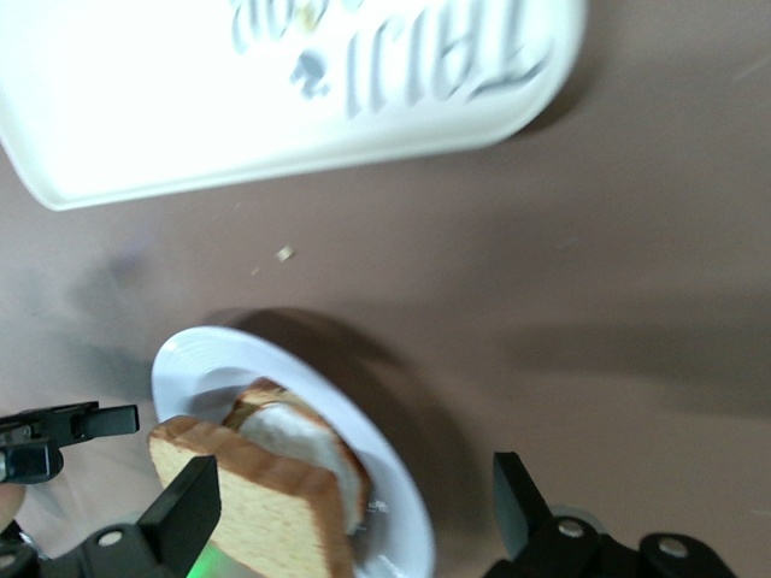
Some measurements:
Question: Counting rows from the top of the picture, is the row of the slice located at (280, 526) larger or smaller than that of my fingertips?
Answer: Larger.

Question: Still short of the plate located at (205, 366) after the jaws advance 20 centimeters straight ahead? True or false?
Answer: False.

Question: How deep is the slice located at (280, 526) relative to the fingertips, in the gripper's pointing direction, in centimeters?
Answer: 6 centimeters.

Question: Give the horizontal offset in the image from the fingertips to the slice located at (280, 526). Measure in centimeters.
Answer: Left 4 centimeters.

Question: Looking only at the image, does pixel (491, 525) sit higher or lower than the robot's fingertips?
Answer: Lower.

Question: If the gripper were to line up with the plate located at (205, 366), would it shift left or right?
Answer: Left.

